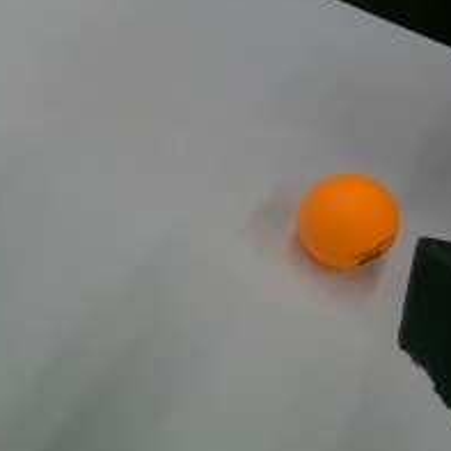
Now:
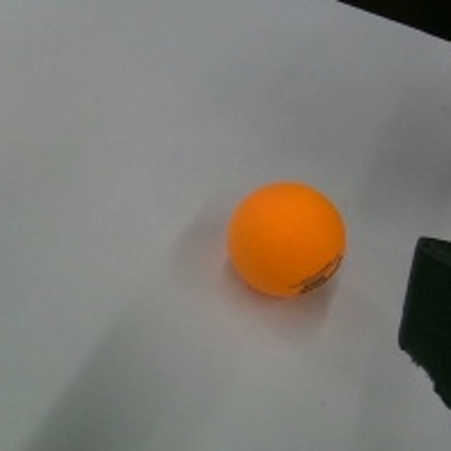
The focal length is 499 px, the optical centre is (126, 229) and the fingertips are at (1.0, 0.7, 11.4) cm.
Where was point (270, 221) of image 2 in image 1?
[338, 203]
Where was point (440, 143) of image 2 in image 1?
out of view
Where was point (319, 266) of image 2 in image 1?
[376, 243]
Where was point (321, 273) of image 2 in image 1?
[378, 248]
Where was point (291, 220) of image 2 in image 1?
[353, 205]
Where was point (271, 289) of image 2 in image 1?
[332, 261]
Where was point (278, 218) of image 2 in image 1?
[341, 202]
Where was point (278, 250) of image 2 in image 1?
[343, 226]
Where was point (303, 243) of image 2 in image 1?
[362, 224]
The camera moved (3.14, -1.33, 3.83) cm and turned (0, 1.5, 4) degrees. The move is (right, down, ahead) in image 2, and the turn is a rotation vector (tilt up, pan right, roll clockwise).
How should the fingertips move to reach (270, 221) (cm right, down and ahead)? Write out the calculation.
In image 1: (338, 203)
Lens distortion: small
Corrected for the turn = (338, 203) rotated by (0, -1.5, -4) degrees = (320, 189)
Shift in x = 320 - 270 = 50 px
Pixels from centre = 320 - 126 = 194 px
Depth = (focal length × move right - pixels from centre × move ahead) / shift = (499 × 3.14 - 194 × 3.83) / 50 = (1566.86 - 743.02) / 50 = 823.84 / 50 = 16.5 cm
Right of the camera = (x - centre x) × depth / focal length = (270 - 126) × 16.5 / 499 = 4.8 cm
Down from the camera = (y - centre y) × depth / focal length = (221 - 229) × 16.5 / 499 = -0.3 cm
Offset = (right, down, depth) - fingertips = (4.8, -0.3, 16.5) - (1.0, 0.7, 11.4) = (3.8, -1.0, 5.1) cm
Between the fingers? no
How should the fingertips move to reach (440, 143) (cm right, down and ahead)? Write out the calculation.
In image 1: out of view, so can't triangulate
Estimated depth ≈ 26.2 cm
Right of the camera ≈ 16.7 cm
Down from the camera ≈ -4.6 cm
Offset = (right, down, depth) - fingertips = (16.7, -4.6, 26.2) - (1.0, 0.7, 11.4) = (15.7, -5.3, 14.8) cm
Between the fingers? no
